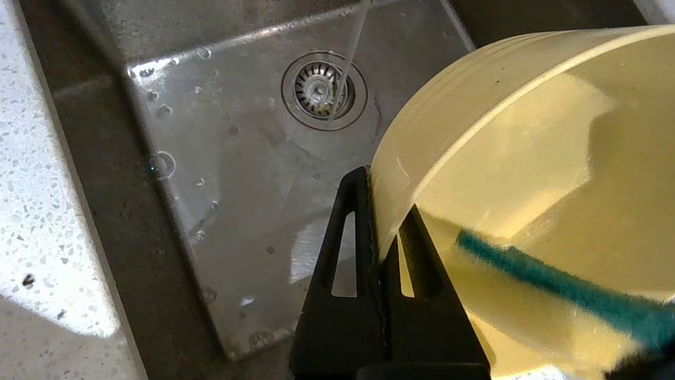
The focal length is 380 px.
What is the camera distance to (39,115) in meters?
0.247

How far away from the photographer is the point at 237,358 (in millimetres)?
421

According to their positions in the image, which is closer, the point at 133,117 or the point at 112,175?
the point at 112,175

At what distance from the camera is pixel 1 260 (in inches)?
8.68

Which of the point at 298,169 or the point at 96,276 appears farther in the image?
the point at 298,169

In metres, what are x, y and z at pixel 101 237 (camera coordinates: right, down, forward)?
(-0.156, 0.031, 0.250)

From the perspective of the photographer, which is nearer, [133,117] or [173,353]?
[173,353]

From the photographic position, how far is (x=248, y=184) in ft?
1.594

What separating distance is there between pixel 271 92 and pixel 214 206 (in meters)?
0.173

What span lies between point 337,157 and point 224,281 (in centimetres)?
21.1

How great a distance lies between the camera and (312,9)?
54.4 cm

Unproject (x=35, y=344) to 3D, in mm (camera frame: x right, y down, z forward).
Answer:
(-172, 88, 213)

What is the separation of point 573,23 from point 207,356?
533 mm

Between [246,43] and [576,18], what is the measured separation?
0.408 metres

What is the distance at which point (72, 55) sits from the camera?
0.354 metres

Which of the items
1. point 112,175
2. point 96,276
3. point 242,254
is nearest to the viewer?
point 96,276

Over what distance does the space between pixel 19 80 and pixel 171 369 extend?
223 mm

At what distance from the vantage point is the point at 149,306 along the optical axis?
0.280 m

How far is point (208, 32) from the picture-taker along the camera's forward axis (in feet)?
1.657

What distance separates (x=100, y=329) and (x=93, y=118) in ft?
0.676

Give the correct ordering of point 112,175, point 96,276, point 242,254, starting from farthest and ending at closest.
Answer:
point 242,254 > point 112,175 > point 96,276

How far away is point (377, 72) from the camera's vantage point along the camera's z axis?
560 millimetres

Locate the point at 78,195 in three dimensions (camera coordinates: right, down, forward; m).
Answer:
(-0.166, 0.003, 0.242)
